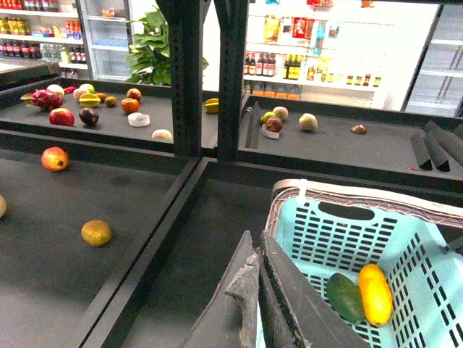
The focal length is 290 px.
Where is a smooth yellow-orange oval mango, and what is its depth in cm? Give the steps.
Pixel: (375, 291)
Opposite edges: (369, 264), (383, 325)
Span in the image = sqrt((383 - 369)^2 + (325 - 264)^2) = 63 px
True span: about 11.4 cm
Distance from the camera = focal length * true span / span in the image = 290 * 11.4 / 63 = 52.5 cm
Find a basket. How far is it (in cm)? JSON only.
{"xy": [325, 244], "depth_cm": 60.7}
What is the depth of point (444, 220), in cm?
34.5
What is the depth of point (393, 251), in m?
0.569
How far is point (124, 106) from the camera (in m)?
1.452
